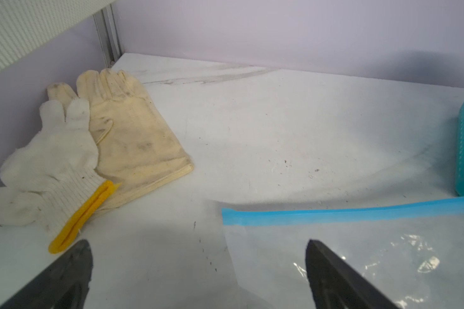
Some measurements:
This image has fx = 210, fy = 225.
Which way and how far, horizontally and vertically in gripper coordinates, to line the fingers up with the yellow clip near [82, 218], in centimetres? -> 10.0 cm left, 5.6 cm down
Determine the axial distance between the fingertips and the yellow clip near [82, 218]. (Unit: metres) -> 0.072 m
